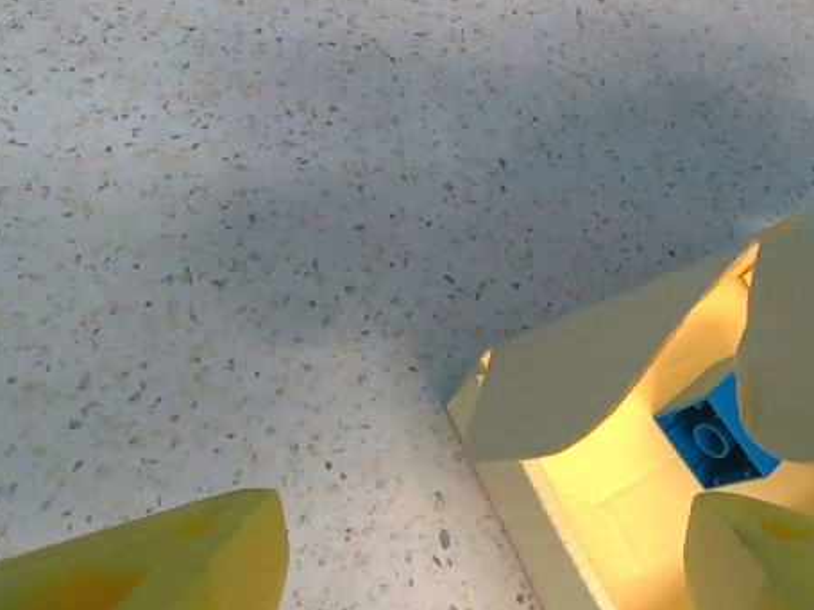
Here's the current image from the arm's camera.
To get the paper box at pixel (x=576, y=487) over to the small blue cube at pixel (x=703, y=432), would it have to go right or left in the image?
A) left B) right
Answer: B
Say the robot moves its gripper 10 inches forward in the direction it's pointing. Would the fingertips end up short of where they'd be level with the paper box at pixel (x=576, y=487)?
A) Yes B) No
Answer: B
